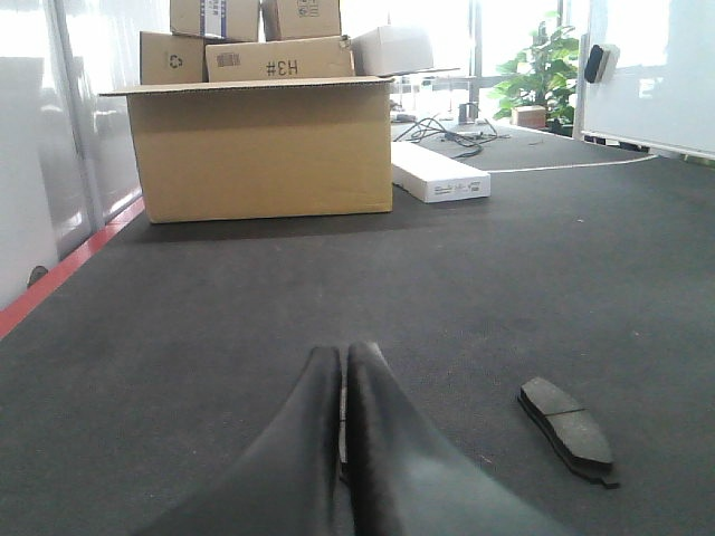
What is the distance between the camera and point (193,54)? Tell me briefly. Estimated at 103.8 centimetres.
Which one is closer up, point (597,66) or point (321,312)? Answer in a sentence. It's point (321,312).
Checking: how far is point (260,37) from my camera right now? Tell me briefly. Approximately 113.4 centimetres.
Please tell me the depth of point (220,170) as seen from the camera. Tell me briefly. 99.7 centimetres or so.
